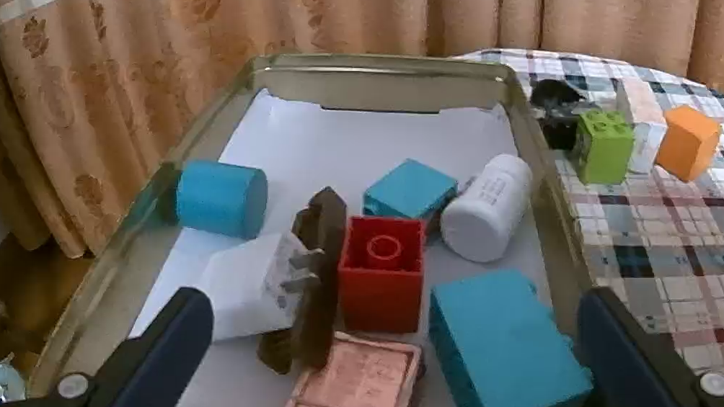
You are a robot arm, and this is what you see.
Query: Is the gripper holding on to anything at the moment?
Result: No, nothing
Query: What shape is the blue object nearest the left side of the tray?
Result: It is a cylinder lying on its side.
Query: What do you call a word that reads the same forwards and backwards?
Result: A word that reads the same in both directions is called a palindrome.
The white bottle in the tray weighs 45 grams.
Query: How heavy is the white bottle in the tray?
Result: 45 grams
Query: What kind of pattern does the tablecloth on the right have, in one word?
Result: Plaid
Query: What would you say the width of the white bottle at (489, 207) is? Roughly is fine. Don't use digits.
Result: thirty-four millimetres
